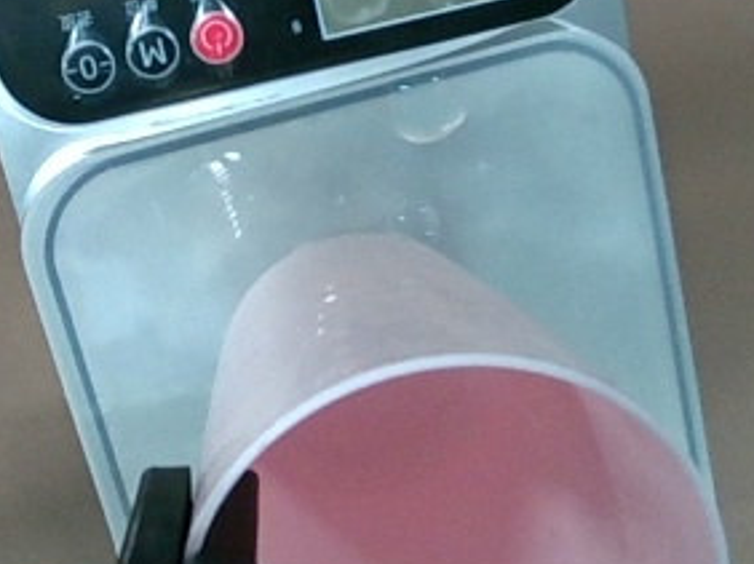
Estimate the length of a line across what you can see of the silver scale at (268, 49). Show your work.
True size ≈ 13.8 cm
Opposite edges: (23, 247), (654, 127)
Size in the image = sqrt((654 - 23)^2 + (247 - 127)^2) = 642 px
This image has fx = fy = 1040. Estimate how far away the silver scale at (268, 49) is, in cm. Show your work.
Distance = focal length * true size / size in the image = 1040 * 13.8 / 642 = 22.4 cm
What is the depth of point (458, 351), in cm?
14.8
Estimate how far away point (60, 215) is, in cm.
21.7
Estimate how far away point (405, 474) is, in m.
0.225
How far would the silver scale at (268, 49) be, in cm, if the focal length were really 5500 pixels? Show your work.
Distance = focal length * true size / size in the image = 5500 * 13.8 / 642 = 118.2 cm
